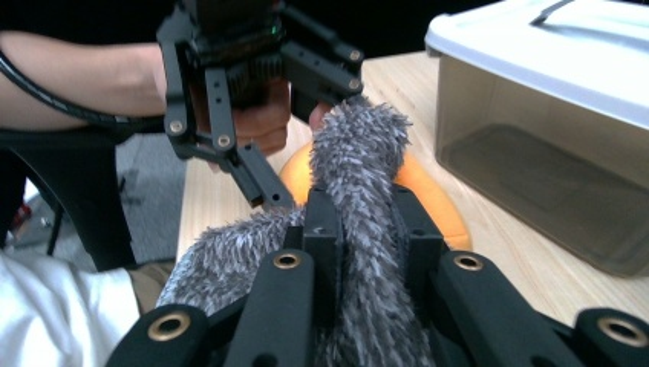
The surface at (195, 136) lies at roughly 151 mm from the camera.
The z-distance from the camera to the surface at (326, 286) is 73 mm.
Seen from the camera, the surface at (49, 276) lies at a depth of 330 mm.
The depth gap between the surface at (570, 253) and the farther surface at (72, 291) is 61 mm.
